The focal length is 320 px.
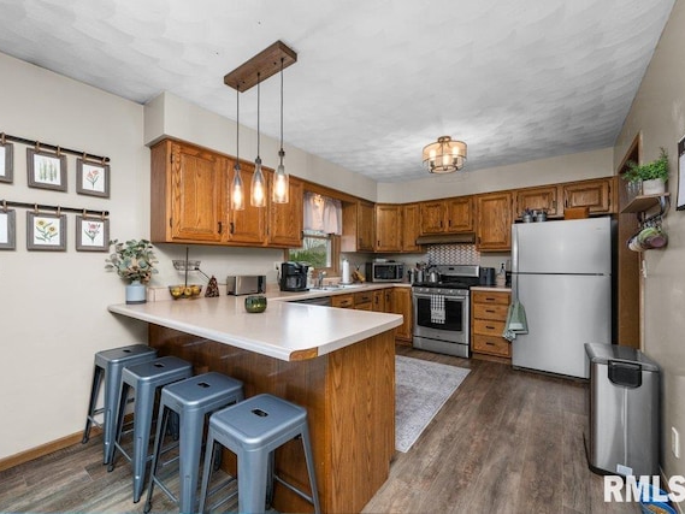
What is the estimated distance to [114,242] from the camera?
2.35 meters

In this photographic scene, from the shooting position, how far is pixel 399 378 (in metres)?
3.33

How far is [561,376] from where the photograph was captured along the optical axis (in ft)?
11.2

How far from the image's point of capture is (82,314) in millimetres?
2179

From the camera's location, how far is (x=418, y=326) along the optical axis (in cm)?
444

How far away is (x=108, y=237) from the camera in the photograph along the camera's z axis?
2318 mm

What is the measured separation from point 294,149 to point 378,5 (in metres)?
2.10

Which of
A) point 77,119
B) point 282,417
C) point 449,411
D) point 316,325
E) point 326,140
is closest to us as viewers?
point 282,417

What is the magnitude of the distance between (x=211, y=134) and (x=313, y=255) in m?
2.26

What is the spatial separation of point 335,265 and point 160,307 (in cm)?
296

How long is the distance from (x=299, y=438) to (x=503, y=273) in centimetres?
385

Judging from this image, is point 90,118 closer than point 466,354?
Yes

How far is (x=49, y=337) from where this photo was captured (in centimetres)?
204

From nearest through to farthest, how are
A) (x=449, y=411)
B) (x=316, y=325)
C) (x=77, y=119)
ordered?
(x=316, y=325), (x=77, y=119), (x=449, y=411)

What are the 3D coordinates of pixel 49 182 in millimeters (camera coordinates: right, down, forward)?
(-1932, -492, 2031)

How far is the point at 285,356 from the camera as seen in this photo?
1.13 metres

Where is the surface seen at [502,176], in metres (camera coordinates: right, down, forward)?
(2.13, -1.08, 4.28)

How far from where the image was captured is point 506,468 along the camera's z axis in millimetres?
1900

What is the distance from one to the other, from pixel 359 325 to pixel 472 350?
3.10 meters

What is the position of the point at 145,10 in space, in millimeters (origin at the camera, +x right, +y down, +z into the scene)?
(-1004, -1253, 1578)

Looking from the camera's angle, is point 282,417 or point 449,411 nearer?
point 282,417

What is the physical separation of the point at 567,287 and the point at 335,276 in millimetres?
2850
